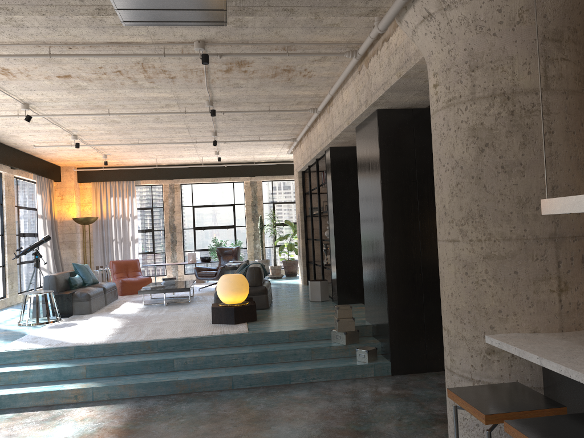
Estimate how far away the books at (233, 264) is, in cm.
1026.8
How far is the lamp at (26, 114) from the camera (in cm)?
715.6
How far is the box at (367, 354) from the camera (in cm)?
582.4
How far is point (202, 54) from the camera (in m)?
5.128
